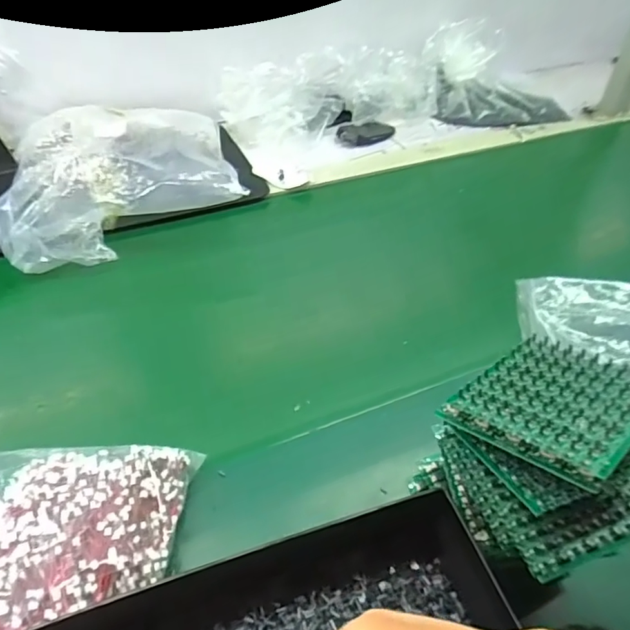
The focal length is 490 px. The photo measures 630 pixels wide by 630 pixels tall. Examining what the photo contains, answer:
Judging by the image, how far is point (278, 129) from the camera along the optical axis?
32.75 inches

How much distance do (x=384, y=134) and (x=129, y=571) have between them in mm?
793

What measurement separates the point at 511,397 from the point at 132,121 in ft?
2.182

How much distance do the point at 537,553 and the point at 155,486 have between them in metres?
0.248

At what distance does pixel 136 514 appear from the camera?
33.4 cm

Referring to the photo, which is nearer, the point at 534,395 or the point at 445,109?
the point at 534,395

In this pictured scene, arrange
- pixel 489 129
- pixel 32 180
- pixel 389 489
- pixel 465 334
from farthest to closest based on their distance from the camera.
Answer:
pixel 489 129
pixel 465 334
pixel 32 180
pixel 389 489

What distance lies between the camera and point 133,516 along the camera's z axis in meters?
0.332

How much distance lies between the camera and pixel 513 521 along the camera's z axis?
26.1 cm

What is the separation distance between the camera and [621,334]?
44.2 centimetres

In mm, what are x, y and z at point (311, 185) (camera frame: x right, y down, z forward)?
(-5, -197, 745)

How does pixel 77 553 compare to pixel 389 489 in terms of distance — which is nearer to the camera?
pixel 77 553

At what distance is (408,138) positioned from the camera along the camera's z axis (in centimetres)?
89.1

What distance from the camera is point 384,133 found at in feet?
2.904

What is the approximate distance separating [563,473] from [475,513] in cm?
7.5

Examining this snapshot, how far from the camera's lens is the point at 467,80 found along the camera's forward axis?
940 mm

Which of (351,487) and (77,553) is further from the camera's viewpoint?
(351,487)

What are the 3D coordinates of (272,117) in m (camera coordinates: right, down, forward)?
(-0.071, -0.334, 0.827)

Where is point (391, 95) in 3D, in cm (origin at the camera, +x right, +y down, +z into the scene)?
(14.7, -41.8, 93.1)

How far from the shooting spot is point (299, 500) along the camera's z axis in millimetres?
417

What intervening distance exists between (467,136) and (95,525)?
84.9 centimetres

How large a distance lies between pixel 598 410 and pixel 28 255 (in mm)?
589

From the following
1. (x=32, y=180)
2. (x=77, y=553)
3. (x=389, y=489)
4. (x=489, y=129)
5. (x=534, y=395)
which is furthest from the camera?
(x=489, y=129)
